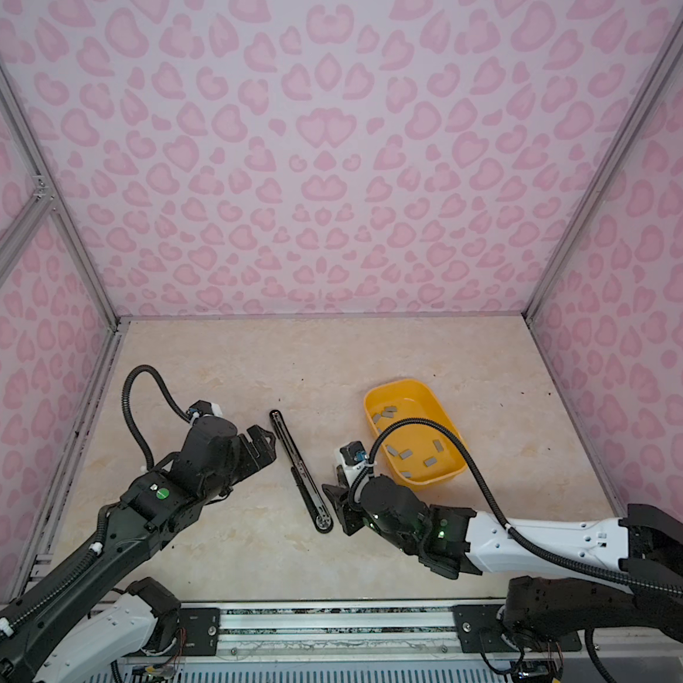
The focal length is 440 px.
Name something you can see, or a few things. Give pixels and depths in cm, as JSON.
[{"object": "black stapler", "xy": [320, 516], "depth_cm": 85.3}, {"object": "aluminium mounting rail", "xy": [417, 641], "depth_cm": 73.7}]
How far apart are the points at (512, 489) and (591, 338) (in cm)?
42.3
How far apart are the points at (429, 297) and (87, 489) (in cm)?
97.4
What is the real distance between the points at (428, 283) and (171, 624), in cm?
96.5
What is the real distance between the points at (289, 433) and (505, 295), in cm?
73.4
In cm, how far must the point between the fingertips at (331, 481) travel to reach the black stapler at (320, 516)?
9.4
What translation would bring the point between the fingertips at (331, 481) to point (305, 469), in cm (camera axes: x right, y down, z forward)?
-4.6, 0.9, 12.0
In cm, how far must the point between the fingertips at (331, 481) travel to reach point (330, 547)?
14.1
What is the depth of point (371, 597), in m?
0.79
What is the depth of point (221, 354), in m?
1.16
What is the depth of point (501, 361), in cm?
113.6
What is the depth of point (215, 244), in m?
1.09
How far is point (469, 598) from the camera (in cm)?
78.3
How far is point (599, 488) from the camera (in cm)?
93.4
